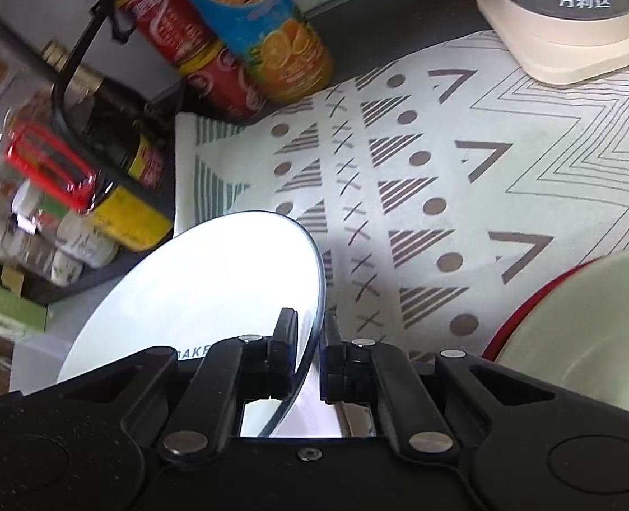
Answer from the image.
Quick one: depth of the cloth at pixel (492,166)? No need to be exact.
Answer:
It's roughly 11 in from the lens.
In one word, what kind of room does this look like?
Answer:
Kitchen
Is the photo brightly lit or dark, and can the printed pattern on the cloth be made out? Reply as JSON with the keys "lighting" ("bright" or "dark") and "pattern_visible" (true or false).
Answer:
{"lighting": "bright", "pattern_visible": true}
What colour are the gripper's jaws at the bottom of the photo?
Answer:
Black
Camera distance of the point at (482,93)? No need to be exact.
Answer:
About 12 in from the camera.
Calculate the distance from the point at (120,408) to the cloth at pixel (492,166). No need to be exact.
Answer:
They're about 11 in apart.
